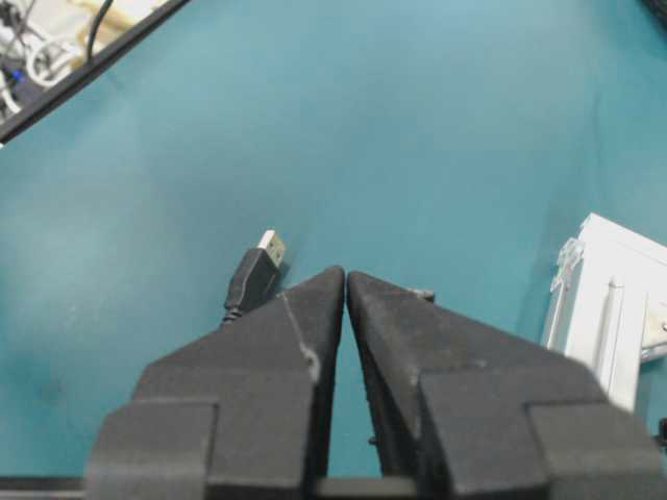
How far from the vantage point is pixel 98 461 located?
0.216 ft

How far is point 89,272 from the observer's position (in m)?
0.259

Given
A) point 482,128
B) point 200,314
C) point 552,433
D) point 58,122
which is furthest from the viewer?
point 482,128

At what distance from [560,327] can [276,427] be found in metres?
0.232

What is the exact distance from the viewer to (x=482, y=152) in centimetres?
36.2

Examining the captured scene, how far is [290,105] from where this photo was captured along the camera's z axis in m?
0.350

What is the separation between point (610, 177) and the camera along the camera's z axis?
1.222ft

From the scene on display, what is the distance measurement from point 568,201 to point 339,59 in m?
0.149

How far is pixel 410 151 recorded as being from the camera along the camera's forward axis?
34.9cm

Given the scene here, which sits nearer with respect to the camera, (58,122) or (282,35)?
(58,122)

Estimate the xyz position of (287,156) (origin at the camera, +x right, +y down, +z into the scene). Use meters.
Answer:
(-0.020, -0.049, 0.326)

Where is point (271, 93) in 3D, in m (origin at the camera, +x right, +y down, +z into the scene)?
(-0.030, -0.087, 0.353)

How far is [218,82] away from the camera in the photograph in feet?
1.144

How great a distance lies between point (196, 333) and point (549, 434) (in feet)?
0.647

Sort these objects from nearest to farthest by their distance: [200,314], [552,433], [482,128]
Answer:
[552,433] < [200,314] < [482,128]

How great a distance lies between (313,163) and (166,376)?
0.840ft

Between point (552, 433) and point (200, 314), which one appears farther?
point (200, 314)

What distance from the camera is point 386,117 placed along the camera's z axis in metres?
0.363

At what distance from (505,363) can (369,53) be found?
342 millimetres

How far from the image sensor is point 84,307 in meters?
0.249

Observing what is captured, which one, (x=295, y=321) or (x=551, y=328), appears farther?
(x=551, y=328)

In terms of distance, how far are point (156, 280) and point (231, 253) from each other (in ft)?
0.110

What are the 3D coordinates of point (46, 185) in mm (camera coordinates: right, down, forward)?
(-118, -31, 282)
